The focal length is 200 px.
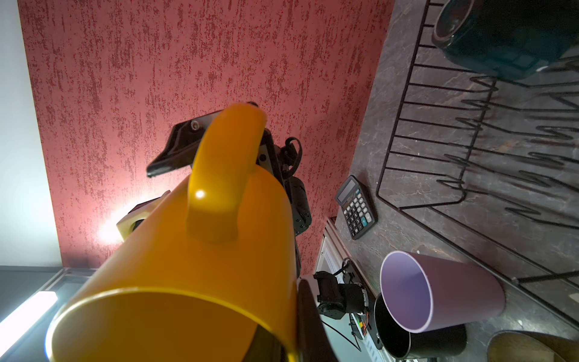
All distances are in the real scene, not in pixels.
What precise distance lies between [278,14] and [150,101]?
440mm

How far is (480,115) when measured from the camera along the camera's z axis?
0.296 metres

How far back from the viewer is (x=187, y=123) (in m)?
0.144

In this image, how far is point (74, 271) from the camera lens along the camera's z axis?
0.723 m

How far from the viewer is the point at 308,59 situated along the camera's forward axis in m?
0.627

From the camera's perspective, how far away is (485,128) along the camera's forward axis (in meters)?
0.303

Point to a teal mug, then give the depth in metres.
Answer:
(501, 37), 0.208 metres

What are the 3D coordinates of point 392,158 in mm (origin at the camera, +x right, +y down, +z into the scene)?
(259, -42, 494)

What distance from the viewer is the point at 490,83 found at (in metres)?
0.304

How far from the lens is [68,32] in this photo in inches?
20.42

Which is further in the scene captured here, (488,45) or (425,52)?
(425,52)

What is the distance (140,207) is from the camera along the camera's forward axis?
0.600ft

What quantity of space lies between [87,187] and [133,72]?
1.234 ft

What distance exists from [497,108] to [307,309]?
393mm

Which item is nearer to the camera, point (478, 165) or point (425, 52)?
point (478, 165)

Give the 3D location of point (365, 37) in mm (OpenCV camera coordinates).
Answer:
(249, -405, 633)

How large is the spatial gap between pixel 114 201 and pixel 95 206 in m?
0.059

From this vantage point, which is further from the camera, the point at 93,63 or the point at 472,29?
the point at 93,63
